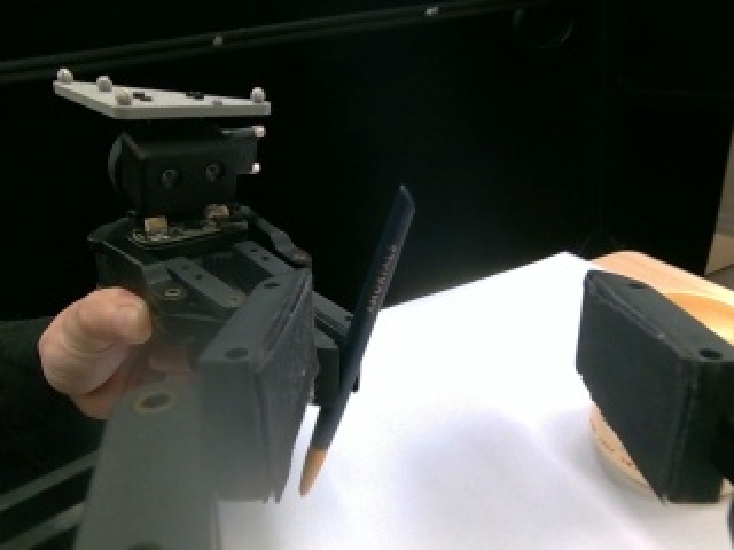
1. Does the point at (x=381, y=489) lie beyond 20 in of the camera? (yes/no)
No.
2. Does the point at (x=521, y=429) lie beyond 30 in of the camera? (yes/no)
No.
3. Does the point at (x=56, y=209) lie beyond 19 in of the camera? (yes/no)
Yes.
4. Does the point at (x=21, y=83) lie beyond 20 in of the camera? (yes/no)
Yes.
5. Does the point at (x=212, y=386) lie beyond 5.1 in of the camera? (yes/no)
No.
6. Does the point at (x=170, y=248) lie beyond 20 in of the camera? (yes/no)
No.
